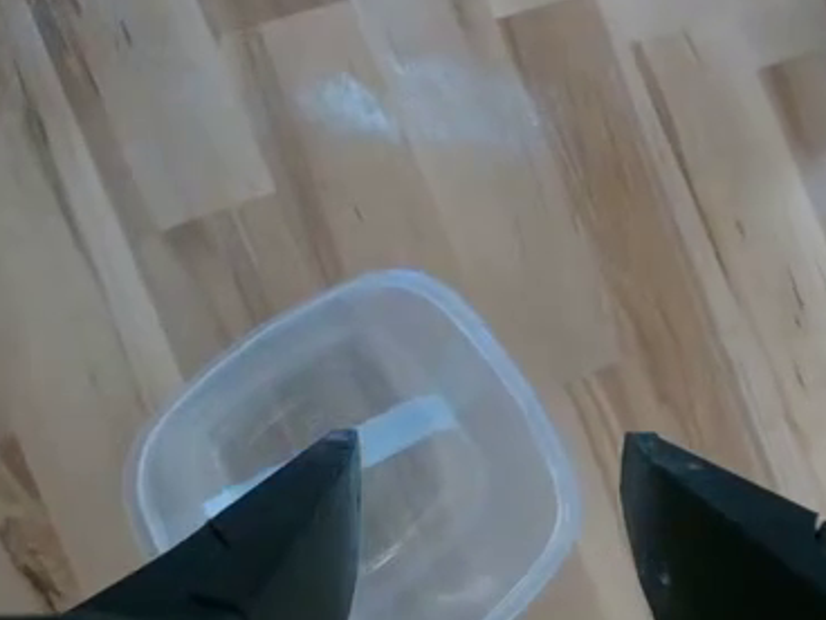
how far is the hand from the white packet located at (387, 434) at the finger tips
About 4.2 in.
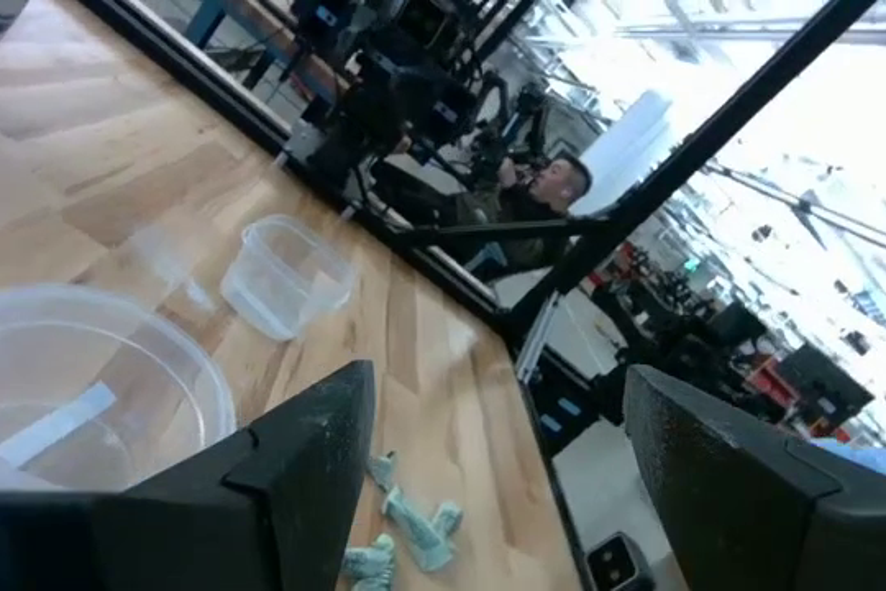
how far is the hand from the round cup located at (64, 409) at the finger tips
About 9.3 in.
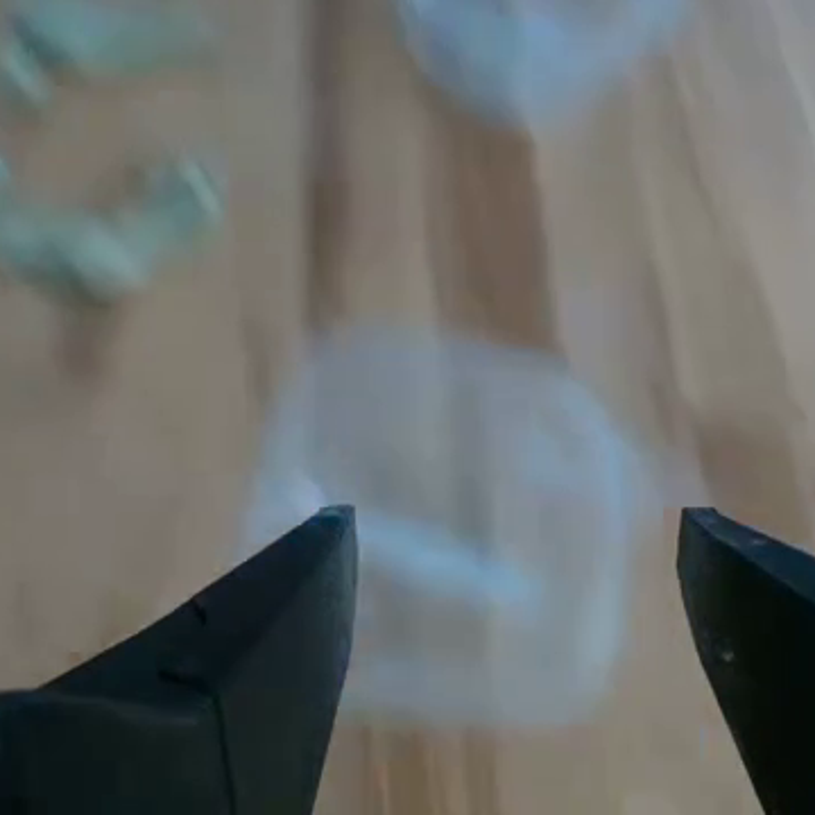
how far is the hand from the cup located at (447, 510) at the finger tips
About 4.6 in.
